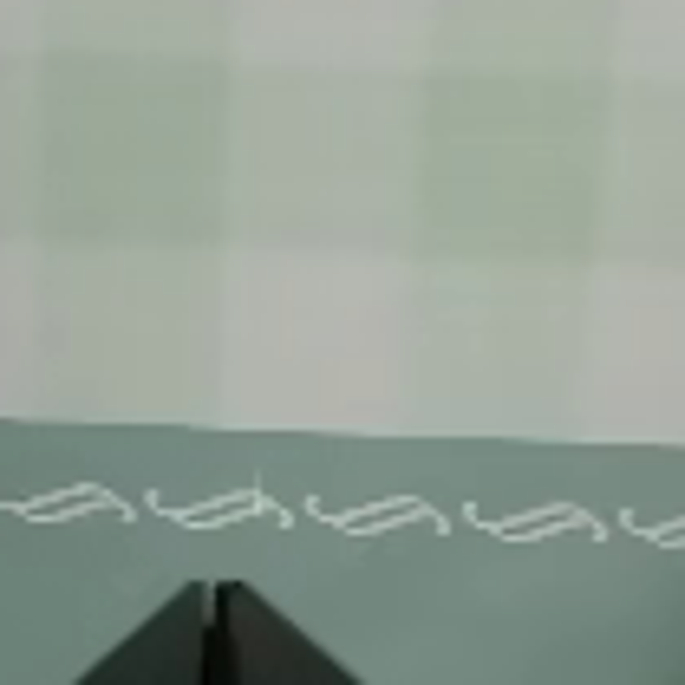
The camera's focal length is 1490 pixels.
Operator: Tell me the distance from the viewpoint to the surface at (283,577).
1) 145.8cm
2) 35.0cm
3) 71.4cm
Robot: 2
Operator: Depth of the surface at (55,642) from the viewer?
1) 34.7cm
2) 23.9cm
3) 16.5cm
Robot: 1
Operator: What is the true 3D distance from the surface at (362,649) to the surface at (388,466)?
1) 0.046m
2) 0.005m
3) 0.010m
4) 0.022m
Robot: 1
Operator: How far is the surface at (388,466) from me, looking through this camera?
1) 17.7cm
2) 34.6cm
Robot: 2
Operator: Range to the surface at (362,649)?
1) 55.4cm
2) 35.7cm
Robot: 2
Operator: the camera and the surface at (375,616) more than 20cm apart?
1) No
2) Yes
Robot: 2
